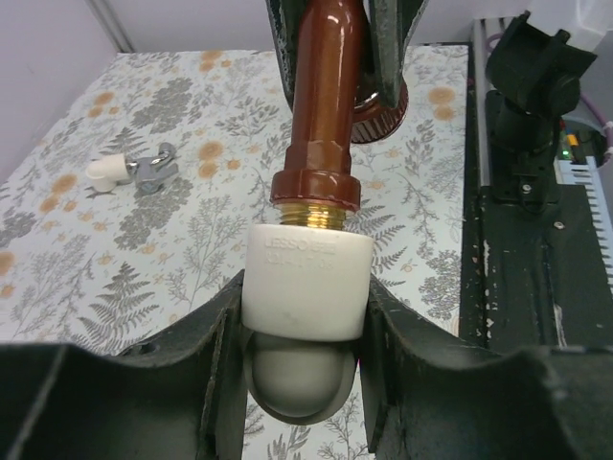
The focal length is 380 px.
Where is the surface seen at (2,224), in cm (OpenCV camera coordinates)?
(-46.0, -0.9, 55.1)

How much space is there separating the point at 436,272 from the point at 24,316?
0.49 metres

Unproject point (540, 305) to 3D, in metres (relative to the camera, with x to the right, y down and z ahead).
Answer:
(0.221, 0.072, 0.361)

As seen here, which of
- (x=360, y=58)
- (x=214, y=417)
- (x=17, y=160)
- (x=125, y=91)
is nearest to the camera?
(x=214, y=417)

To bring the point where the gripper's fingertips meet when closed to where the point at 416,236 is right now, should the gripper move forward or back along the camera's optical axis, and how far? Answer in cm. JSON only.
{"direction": "forward", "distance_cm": 28.0}

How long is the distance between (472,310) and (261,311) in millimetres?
335

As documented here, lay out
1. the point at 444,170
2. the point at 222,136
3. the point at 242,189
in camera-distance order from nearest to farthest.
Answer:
the point at 444,170, the point at 242,189, the point at 222,136

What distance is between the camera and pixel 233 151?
1.837ft

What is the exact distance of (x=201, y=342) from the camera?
0.258 feet

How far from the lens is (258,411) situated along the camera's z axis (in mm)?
350

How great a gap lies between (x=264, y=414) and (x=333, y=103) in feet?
1.05

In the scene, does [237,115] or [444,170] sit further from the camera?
[237,115]

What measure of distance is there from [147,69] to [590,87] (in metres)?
0.76

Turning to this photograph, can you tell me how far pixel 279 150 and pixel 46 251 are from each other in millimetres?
348

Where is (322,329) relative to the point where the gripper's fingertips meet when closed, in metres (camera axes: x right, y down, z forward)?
(0.005, 0.006, -0.052)

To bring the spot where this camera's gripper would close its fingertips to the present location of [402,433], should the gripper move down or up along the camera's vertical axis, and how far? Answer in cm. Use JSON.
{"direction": "down", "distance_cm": 2.2}

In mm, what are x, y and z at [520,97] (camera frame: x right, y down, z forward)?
(211, -135, 377)

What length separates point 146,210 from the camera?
0.52 meters

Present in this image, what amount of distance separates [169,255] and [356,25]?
0.42m

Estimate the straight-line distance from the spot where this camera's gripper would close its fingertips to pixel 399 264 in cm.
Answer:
28.1

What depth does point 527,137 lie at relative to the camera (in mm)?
431

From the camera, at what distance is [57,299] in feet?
1.51

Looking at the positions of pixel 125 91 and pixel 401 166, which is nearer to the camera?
pixel 401 166

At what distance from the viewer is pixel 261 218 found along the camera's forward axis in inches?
18.85

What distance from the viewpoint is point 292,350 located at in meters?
0.10

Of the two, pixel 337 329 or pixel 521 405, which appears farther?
pixel 337 329

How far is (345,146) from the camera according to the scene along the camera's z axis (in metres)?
0.11
